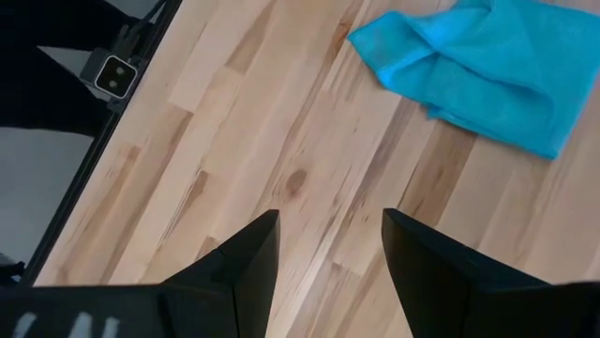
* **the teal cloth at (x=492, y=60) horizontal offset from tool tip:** right by 17.4 centimeters
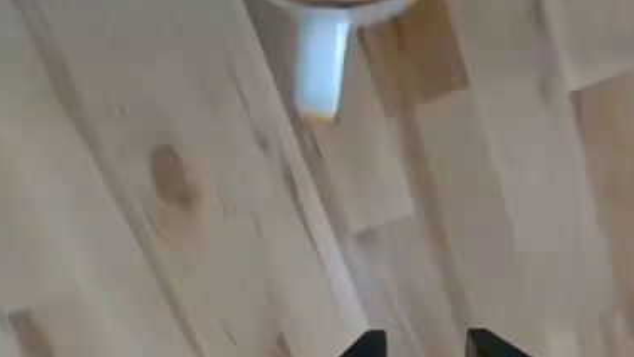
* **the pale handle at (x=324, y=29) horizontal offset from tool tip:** left by 2.9 centimeters
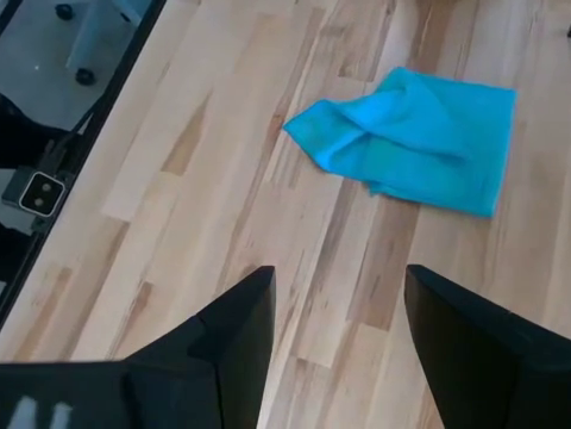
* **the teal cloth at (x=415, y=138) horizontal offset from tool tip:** right by 10.2 centimeters
